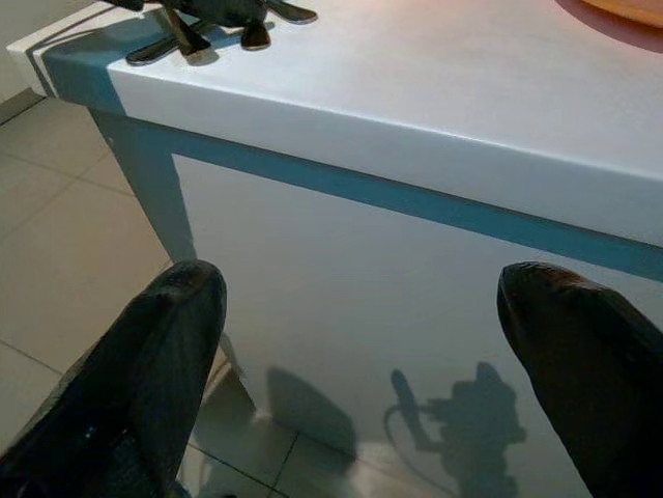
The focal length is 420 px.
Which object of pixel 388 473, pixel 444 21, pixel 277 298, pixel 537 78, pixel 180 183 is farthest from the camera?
pixel 388 473

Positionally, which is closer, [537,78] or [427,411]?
[537,78]

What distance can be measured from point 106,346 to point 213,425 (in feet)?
2.868

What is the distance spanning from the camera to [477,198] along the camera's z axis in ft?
0.666

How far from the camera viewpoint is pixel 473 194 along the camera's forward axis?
203 millimetres

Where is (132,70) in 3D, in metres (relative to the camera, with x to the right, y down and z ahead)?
(-0.123, -0.107, 0.257)

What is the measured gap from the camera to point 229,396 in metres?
0.868

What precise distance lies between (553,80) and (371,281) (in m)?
0.174

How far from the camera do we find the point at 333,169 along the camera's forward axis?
0.812 ft

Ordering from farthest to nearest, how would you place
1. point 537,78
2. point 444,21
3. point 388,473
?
point 388,473 → point 444,21 → point 537,78

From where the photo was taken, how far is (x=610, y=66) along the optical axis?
221 mm

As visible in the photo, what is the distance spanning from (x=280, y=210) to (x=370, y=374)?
237 mm

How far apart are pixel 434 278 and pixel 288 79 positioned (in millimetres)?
155

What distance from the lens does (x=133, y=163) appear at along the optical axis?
13.60 inches

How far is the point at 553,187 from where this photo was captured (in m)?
0.183

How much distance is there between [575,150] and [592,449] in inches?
5.52

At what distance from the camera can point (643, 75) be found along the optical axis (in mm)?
213

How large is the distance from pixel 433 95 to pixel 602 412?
176mm

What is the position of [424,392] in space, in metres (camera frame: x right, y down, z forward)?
(0.093, 0.151, 0.428)

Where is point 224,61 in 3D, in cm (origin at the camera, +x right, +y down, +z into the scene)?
(-6.5, -11.0, 25.3)

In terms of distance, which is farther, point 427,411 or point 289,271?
point 427,411

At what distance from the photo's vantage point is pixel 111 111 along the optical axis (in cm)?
28.4

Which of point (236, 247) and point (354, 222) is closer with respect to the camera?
point (354, 222)
